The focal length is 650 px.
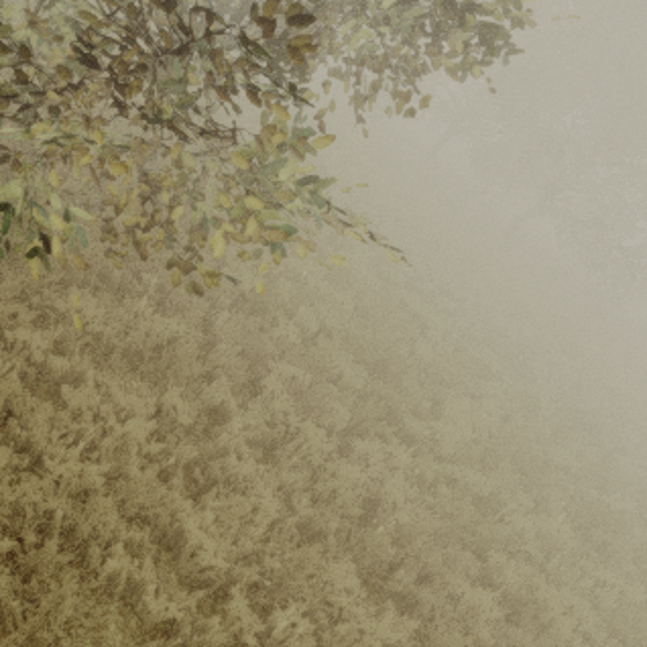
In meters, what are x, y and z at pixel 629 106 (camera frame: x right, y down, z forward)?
(10.07, -7.50, 23.92)

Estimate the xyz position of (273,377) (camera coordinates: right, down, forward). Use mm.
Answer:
(-633, 597, 7626)

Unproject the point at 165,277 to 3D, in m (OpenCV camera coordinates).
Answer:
(-2.07, -0.60, 8.17)

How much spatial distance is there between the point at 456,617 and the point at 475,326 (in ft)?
28.8

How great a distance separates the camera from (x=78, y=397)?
5598 millimetres

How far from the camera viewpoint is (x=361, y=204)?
693 inches

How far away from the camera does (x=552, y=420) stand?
13.7 metres

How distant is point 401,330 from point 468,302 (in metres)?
5.90

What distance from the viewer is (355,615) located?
20.2 ft

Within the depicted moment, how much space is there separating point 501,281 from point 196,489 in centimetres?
1618

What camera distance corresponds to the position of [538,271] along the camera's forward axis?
2724 cm

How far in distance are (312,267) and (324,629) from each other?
7.14 meters

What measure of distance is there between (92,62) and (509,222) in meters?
30.1

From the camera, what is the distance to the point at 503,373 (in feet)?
46.3

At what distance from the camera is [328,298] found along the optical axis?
1116 cm

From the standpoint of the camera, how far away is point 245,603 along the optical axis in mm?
5142

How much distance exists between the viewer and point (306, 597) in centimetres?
558

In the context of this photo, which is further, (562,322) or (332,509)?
(562,322)

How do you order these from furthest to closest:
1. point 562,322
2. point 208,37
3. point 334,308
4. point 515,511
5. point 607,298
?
point 607,298 > point 562,322 > point 334,308 > point 515,511 > point 208,37

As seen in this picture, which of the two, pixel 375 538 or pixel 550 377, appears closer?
pixel 375 538

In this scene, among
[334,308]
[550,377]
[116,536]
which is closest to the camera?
[116,536]

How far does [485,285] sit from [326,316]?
9677 millimetres

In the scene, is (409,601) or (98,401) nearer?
(98,401)
